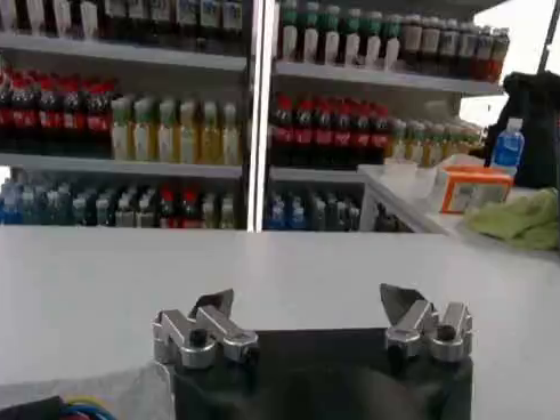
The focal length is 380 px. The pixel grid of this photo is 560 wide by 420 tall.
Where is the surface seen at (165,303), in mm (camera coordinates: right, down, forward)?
(-139, 114, 467)

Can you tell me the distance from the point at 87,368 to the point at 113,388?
0.126ft

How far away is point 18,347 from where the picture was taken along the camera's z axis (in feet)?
1.197

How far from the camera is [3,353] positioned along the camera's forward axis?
0.354m

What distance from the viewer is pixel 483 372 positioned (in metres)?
0.381

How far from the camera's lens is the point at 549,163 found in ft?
3.659

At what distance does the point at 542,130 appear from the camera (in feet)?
3.740

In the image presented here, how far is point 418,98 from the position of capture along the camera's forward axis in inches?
55.74

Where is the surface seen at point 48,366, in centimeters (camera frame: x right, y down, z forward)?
(-20.7, 14.0, 34.4)

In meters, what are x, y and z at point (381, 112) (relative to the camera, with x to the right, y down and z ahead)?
(0.364, -0.347, 1.336)

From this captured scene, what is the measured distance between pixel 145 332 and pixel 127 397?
9.4cm

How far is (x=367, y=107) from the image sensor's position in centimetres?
132.7

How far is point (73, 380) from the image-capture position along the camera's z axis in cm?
33.2

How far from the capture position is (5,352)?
35.6cm
